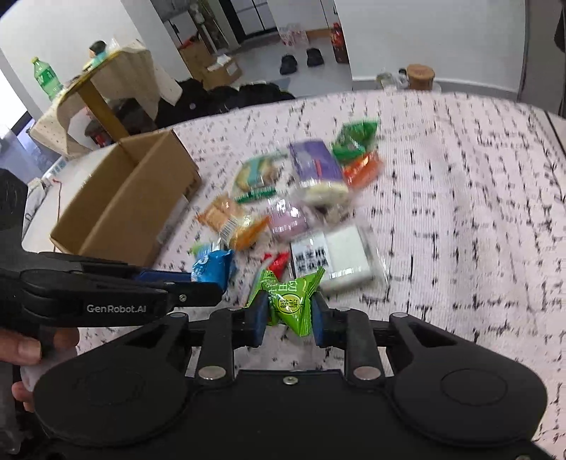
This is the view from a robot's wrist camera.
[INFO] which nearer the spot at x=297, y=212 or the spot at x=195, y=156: the spot at x=297, y=212
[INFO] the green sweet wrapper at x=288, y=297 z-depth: 5.3 in
